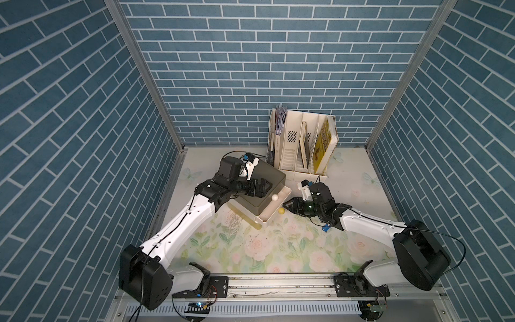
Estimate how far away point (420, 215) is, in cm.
86.1
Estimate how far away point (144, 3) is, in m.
0.717
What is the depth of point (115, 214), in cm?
73.1
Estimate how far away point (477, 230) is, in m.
0.626
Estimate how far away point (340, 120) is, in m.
1.119
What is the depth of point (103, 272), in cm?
68.0
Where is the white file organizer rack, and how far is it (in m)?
(299, 143), 0.997 m
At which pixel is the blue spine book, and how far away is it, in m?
(274, 155), 0.946 m
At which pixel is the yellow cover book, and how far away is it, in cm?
(327, 141), 92.1 cm
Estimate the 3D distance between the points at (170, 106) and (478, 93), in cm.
125.9
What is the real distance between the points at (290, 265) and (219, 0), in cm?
104.7
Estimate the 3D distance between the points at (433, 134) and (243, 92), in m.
0.842
